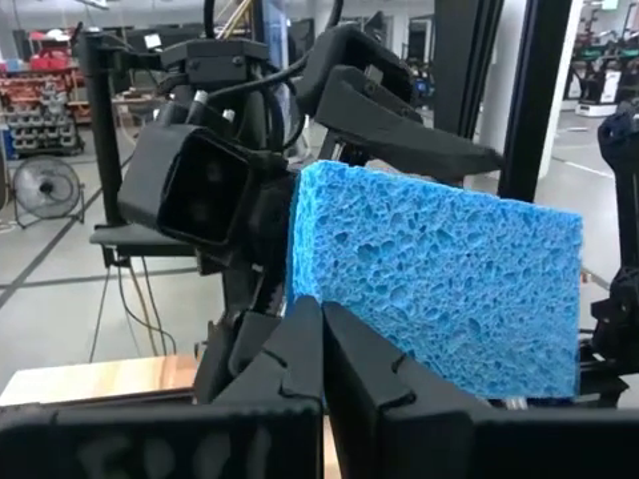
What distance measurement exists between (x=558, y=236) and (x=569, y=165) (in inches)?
197.78

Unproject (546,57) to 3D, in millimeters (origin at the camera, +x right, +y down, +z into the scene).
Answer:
(245, -197, 486)

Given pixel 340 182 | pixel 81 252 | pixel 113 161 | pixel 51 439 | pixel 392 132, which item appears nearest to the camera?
pixel 51 439

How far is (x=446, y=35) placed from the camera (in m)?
3.746

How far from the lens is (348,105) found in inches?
7.16

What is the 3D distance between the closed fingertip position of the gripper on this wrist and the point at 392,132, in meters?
0.090

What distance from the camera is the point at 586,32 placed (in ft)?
17.475

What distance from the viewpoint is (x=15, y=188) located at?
3306mm

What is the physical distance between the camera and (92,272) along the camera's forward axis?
279.7 cm

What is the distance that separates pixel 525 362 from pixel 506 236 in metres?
0.037

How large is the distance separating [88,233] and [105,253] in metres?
2.764

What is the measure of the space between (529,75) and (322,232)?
19.19 inches

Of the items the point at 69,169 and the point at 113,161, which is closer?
the point at 113,161

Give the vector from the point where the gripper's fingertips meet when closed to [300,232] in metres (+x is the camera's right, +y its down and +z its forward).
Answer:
(-0.007, -0.022, 0.002)

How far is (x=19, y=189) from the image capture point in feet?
10.887

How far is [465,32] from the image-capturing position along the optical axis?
3565 mm

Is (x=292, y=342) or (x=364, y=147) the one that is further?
(x=364, y=147)

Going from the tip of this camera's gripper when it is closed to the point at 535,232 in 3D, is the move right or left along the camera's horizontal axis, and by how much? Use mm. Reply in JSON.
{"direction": "right", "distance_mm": 63}

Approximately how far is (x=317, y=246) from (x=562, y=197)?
4.130 metres

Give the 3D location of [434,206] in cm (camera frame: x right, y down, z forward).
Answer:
(3.1, -0.9, 11.9)

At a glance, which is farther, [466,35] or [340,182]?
[466,35]

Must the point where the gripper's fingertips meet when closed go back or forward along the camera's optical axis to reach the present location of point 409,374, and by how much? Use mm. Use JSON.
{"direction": "back", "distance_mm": 41}

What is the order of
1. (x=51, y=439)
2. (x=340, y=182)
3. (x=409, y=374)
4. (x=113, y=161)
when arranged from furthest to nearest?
(x=113, y=161), (x=340, y=182), (x=409, y=374), (x=51, y=439)

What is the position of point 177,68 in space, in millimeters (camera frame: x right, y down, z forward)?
(-87, -105, 257)

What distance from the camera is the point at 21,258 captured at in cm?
295.3

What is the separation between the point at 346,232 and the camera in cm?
10.7

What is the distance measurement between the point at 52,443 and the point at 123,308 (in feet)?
8.733
